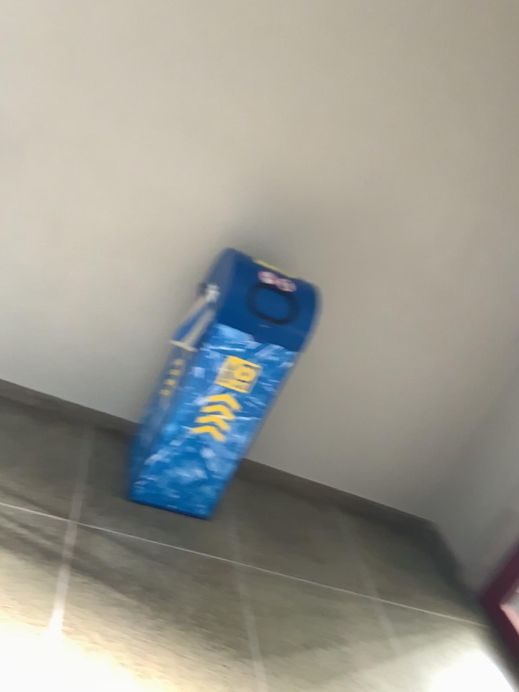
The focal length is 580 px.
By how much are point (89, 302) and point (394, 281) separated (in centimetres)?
140

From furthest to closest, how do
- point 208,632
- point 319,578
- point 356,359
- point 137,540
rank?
point 356,359 > point 319,578 > point 137,540 > point 208,632

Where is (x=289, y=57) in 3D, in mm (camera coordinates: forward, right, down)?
(2273, 112, -1129)

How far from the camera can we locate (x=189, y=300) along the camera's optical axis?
8.51 feet

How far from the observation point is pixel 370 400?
2.96 meters

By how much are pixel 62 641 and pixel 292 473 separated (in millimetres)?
1585

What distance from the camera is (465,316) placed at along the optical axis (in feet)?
9.37

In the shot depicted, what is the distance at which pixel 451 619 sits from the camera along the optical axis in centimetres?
266

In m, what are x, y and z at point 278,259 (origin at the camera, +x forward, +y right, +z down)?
(2.60, 0.08, -0.38)

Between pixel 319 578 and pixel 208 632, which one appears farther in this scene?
pixel 319 578

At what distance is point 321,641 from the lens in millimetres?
2141

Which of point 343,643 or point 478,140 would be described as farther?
point 478,140

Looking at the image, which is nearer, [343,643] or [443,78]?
[343,643]

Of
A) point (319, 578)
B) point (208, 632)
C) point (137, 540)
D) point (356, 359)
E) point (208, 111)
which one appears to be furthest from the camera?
point (356, 359)

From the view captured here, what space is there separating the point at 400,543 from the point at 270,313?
1.63 metres

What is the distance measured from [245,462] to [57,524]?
3.64ft

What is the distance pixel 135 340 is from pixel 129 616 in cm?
119

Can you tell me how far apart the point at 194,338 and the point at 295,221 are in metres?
0.71

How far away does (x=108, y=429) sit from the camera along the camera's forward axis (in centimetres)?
271

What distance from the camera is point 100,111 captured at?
223 centimetres

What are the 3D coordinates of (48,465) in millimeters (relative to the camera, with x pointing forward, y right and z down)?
(2312, -848, 483)

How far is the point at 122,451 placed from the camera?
8.60 feet

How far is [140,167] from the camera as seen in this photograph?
2.34 meters
